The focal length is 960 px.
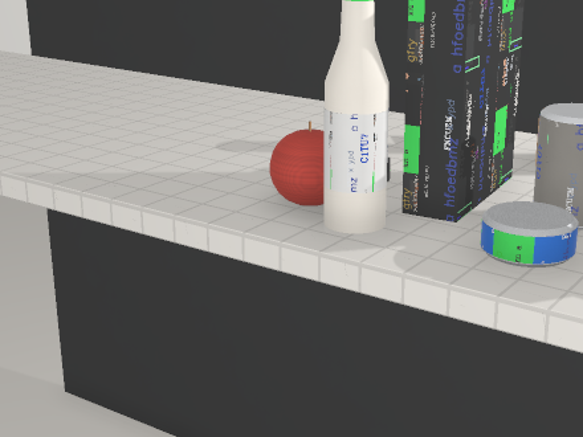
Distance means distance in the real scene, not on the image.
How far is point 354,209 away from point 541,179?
0.185 m

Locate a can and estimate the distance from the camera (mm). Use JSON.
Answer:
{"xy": [577, 160], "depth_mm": 880}

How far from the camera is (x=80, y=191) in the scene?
1.032 meters

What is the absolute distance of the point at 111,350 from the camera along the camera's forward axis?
2247mm

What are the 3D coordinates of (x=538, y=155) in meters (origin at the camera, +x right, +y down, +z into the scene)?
(0.239, -0.061, 0.915)

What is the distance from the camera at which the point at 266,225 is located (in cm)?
92.6

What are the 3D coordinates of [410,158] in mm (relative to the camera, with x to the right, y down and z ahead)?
(116, -59, 934)

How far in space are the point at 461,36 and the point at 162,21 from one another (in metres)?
1.101

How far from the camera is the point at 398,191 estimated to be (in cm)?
102.4

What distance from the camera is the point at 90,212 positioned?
3.375 ft

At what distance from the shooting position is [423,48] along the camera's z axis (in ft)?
2.930

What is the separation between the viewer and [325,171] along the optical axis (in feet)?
2.974

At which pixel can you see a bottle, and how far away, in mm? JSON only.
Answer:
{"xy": [357, 119], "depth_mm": 866}

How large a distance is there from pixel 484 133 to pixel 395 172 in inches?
6.17

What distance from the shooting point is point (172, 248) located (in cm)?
203.1
